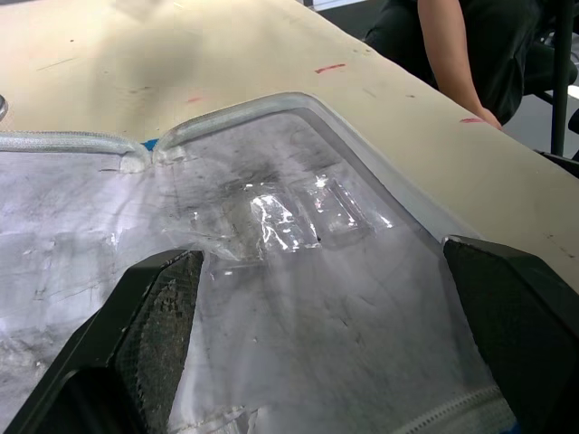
Given 19 cm, is the spot at x=210, y=320 nearer the camera than that?
Answer: yes
the depth at the spot at x=314, y=225? (Unit: cm)
Answer: roughly 11.0 cm
Of the two, the spot at x=438, y=365 and the spot at x=30, y=138, which one is farther back?
Answer: the spot at x=30, y=138
How far is the spot at x=265, y=403 from me, looking through this camera? (Unit: cm)
Answer: roughly 8.0 cm
